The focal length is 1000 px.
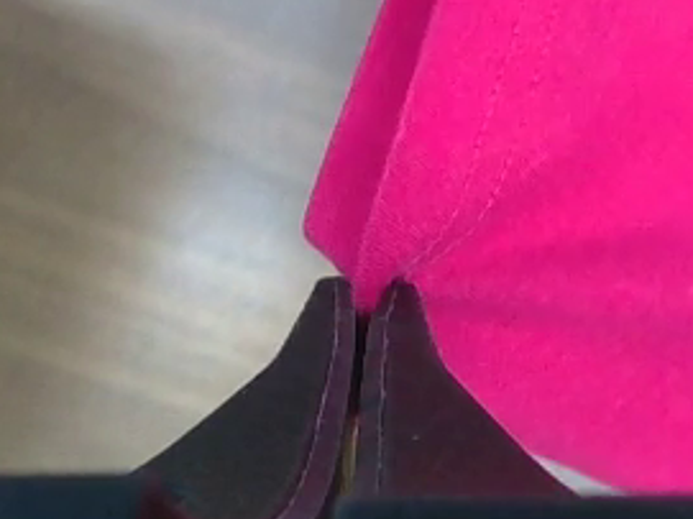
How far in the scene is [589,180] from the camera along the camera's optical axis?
0.747 feet

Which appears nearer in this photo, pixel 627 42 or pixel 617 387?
pixel 627 42

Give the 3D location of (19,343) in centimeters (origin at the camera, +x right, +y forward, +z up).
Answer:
(-8.4, 26.7, -2.1)

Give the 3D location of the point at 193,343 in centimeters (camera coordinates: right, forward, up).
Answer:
(-3.9, 26.3, -2.1)

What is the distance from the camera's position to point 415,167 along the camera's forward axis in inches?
8.74

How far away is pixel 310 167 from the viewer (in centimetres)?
24.6

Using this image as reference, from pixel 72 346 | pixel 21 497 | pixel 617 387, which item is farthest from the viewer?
pixel 72 346

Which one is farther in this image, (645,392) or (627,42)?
(645,392)

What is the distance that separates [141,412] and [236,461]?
0.193 m

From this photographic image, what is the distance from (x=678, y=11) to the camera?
0.725ft

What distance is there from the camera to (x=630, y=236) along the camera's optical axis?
232 millimetres

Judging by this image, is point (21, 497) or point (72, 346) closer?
point (21, 497)

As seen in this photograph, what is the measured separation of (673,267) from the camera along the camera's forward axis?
0.768ft

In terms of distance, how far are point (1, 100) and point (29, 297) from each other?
0.051 m

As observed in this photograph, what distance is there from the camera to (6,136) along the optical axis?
0.820ft

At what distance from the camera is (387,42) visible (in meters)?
0.225

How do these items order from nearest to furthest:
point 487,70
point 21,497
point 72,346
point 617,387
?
1. point 21,497
2. point 487,70
3. point 617,387
4. point 72,346

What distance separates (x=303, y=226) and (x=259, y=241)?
23 millimetres

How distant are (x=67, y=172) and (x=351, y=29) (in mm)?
79

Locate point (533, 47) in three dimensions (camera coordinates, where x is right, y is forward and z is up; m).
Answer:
(0.042, 0.222, 0.048)

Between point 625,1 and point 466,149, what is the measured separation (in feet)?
0.163

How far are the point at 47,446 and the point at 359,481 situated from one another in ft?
0.698

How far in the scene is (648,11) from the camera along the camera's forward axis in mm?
221
